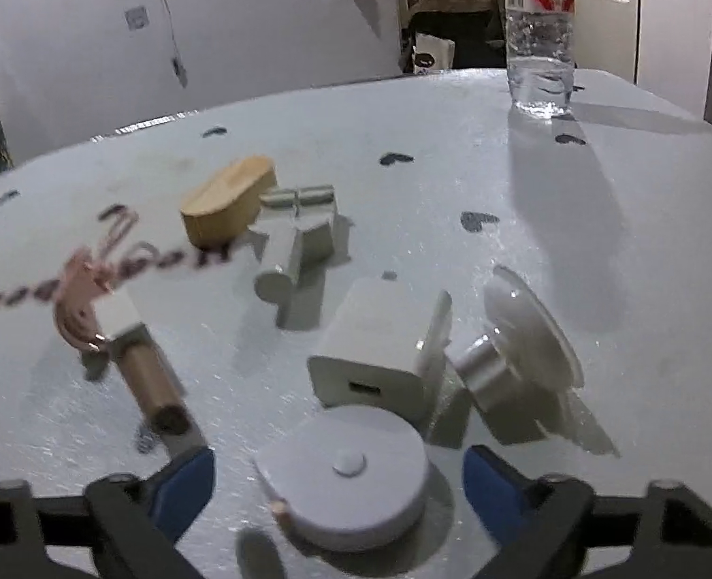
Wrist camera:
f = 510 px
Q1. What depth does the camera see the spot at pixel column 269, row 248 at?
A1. 25.2 cm

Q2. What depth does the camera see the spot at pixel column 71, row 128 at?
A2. 116.7 cm

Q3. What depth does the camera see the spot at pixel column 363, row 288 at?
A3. 21.1 cm

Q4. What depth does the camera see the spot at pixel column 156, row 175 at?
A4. 42.7 cm

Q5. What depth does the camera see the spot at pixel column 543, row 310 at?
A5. 16.3 cm

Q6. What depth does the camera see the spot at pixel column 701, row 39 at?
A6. 123.8 cm

